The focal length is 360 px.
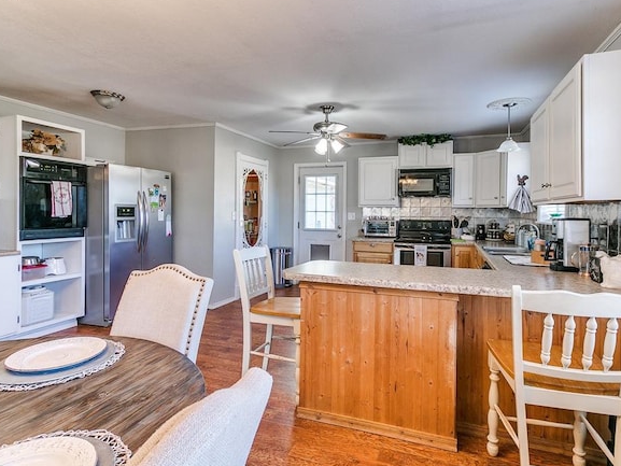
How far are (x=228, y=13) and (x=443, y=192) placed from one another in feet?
12.7

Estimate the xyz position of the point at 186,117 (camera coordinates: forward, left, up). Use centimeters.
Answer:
(437, 151, 141)

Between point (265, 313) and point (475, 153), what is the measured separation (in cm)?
411

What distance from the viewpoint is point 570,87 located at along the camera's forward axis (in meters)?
1.88

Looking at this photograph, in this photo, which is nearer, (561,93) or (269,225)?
(561,93)

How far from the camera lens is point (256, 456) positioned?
6.12 ft

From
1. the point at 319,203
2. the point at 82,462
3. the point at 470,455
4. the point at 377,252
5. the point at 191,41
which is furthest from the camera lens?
the point at 319,203

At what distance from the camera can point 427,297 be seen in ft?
6.30

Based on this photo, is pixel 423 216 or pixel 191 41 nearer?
pixel 191 41

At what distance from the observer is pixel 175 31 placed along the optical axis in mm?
2262

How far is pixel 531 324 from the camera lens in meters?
1.94

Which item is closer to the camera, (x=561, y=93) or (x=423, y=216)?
(x=561, y=93)

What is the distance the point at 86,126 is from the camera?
14.8 feet

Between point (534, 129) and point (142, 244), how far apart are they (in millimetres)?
4089

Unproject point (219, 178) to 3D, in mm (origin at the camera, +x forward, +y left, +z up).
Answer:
(4712, 1202, 725)

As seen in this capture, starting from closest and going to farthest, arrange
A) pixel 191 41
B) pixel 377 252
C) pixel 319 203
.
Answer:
pixel 191 41
pixel 377 252
pixel 319 203

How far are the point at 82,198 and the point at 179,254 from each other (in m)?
1.34

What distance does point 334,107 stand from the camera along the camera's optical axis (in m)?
3.81

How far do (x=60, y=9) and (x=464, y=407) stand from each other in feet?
10.7

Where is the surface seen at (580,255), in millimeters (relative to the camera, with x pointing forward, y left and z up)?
(2382, -1798, -149)

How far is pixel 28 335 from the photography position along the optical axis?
3.60 metres

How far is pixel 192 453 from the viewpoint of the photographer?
45 centimetres

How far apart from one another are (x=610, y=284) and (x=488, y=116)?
2.92 meters
